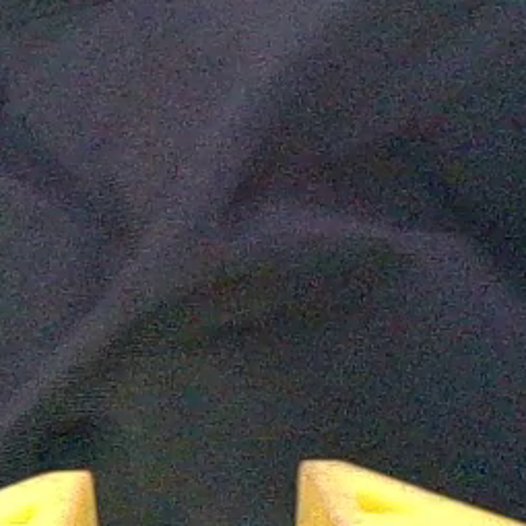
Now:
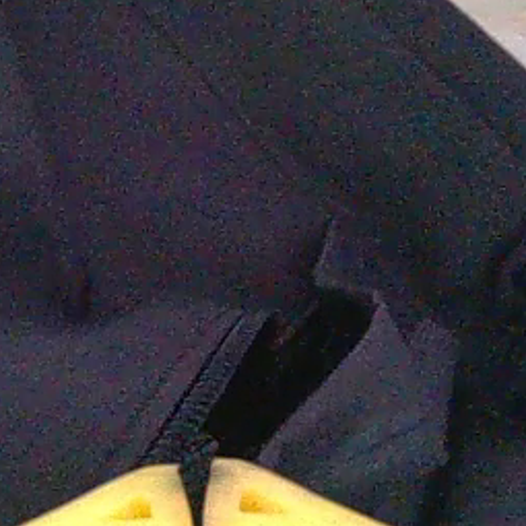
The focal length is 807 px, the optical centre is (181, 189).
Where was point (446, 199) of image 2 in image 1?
out of view
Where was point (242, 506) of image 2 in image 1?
on the gripper
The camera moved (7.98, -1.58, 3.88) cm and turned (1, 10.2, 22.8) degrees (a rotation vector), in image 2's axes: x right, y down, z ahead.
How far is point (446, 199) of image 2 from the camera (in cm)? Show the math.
Match in image 1: out of view, so can't triangulate
Depth by eye ~ 18.2 cm
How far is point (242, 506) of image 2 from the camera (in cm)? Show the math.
Match in image 1: it moves with the camera, so can't triangulate
Depth by eye ~ 8.1 cm
